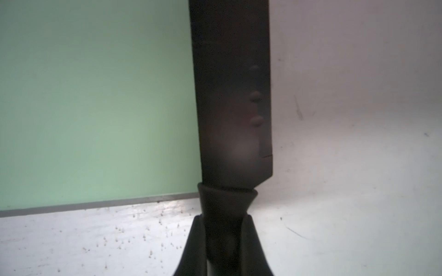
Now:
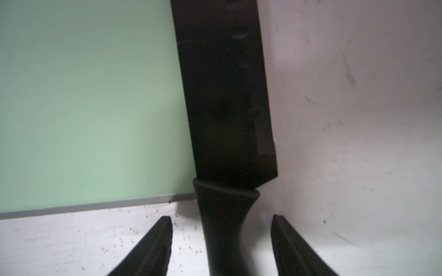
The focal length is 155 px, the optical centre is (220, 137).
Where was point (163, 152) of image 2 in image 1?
[156, 158]
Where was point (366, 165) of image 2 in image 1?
[309, 175]
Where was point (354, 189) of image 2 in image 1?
[302, 193]
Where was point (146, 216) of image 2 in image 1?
[133, 215]
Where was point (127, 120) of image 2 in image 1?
[126, 129]
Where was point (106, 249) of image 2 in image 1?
[88, 249]
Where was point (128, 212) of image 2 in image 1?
[116, 211]
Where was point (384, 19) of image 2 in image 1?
[319, 77]
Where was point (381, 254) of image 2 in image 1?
[320, 243]
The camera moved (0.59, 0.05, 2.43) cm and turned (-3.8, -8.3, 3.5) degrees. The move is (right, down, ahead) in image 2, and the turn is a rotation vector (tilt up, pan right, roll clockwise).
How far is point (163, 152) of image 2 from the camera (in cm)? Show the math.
Same point in image 1: (156, 158)
Lens distortion: small
With the camera's turn undone = (156, 158) rotated by (3.8, 8.3, -3.5) degrees = (182, 150)
Shift in x = 182 - 163 = 19 px
Pixels from centre = 182 - 220 = -38 px
Depth = (focal length * move right - pixels from centre * move ahead) / shift = (155 * 0.59 - (-38) * 2.43) / 19 = (91.45 - (-92.34)) / 19 = 183.79 / 19 = 9.7 cm
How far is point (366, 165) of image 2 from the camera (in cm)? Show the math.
Same point in image 1: (309, 175)
Lens distortion: small
With the camera's turn undone = (309, 175) rotated by (3.8, 8.3, -3.5) degrees = (342, 161)
Shift in x = 342 - 366 = -24 px
Pixels from centre = 342 - 220 = 122 px
Depth = (focal length * move right - pixels from centre * move ahead) / shift = (155 * 0.59 - 122 * 2.43) / (-24) = (91.45 - 296.46) / (-24) = -205.01 / (-24) = 8.5 cm
